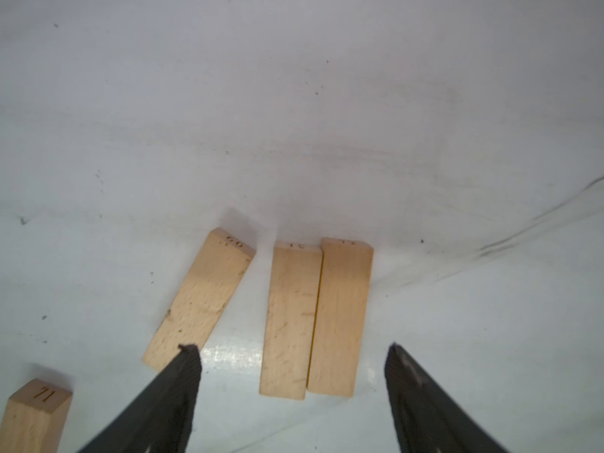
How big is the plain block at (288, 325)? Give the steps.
Physical span ≈ 7.6 cm
Opposite edges: (280, 396), (299, 244)
Span in the image = √((299 − 280)² + (396 − 244)²) = 153 px
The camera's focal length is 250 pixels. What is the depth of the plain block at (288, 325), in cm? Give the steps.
Depth = focal length × physical span ÷ span in the image = 250 × 7.6 ÷ 153 = 12.4 cm
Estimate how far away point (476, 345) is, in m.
0.144
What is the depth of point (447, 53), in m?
0.129
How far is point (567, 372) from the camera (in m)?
0.145
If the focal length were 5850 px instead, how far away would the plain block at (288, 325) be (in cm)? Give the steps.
Depth = focal length × physical span ÷ span in the image = 5850 × 7.6 ÷ 153 = 290.6 cm
